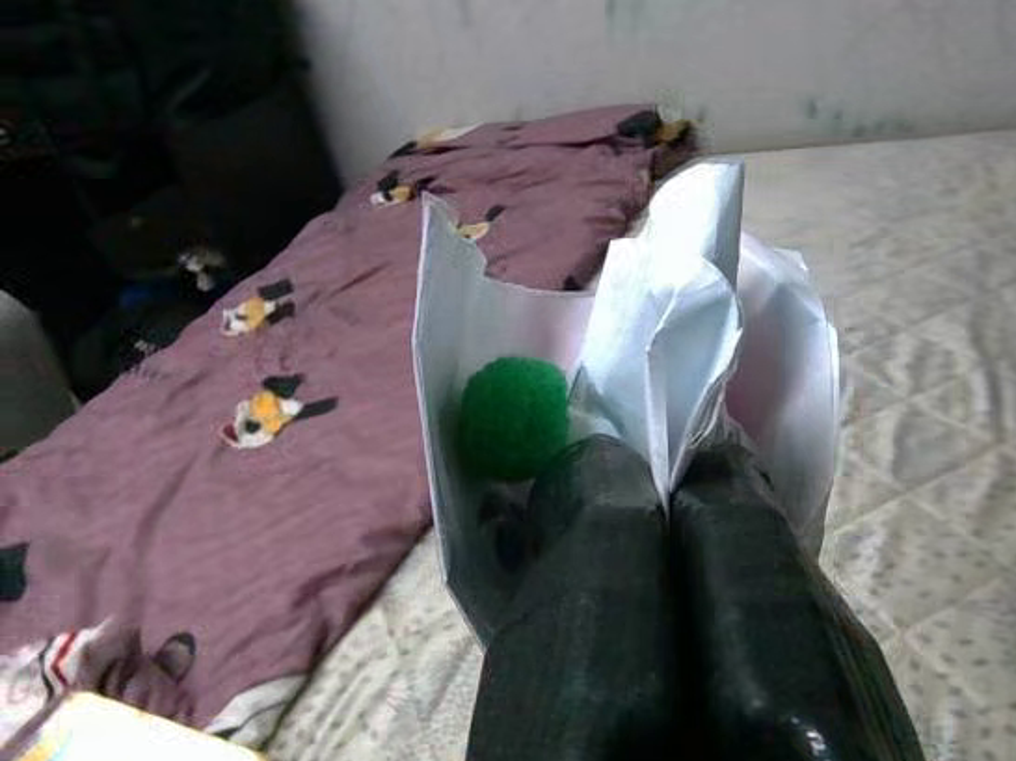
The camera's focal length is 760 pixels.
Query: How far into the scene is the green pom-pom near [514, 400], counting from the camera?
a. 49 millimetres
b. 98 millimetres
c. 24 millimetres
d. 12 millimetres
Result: b
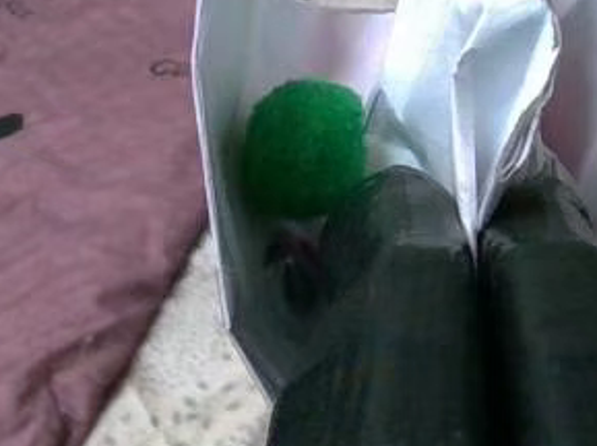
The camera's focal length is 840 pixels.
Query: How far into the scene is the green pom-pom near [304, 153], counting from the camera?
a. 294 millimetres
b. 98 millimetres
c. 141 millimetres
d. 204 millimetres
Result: b
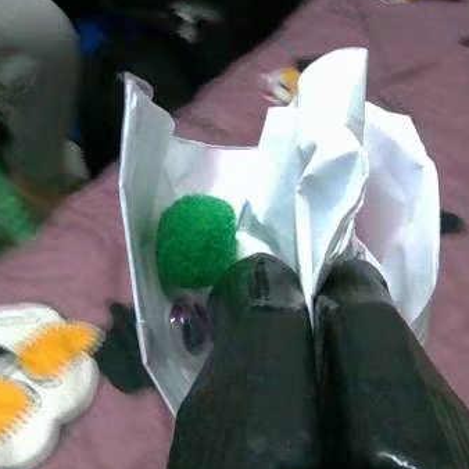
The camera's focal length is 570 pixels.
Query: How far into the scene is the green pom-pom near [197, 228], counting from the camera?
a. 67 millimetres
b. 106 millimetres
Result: b
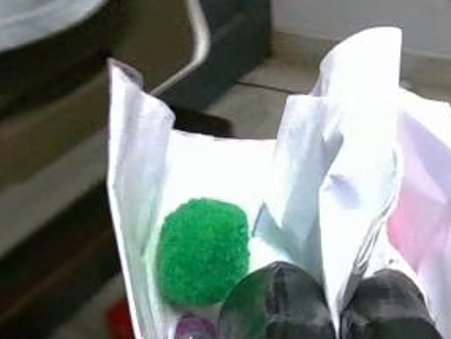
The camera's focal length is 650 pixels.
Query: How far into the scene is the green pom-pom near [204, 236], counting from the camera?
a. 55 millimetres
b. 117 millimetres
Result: b
